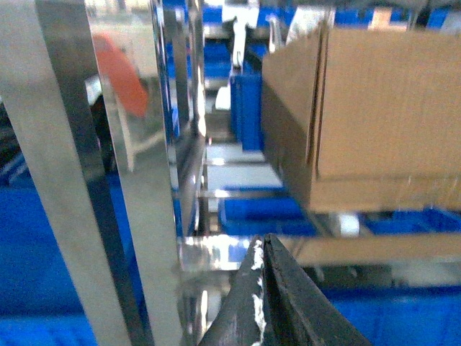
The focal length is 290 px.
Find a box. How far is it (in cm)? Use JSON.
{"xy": [362, 104], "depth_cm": 30.1}
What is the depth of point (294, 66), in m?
0.361
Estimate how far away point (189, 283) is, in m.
0.272
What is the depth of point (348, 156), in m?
0.319
